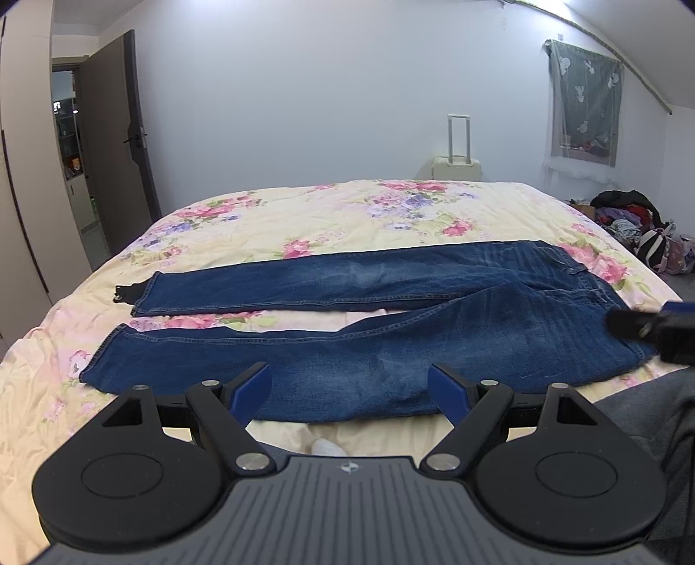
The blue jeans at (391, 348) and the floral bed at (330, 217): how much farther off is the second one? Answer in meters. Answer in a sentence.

The floral bed at (330, 217) is farther by 0.49 m.

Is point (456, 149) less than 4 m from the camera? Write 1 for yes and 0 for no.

1

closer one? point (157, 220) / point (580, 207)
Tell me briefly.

point (580, 207)

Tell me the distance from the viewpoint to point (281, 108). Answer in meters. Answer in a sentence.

It's roughly 2.07 m from the lens.

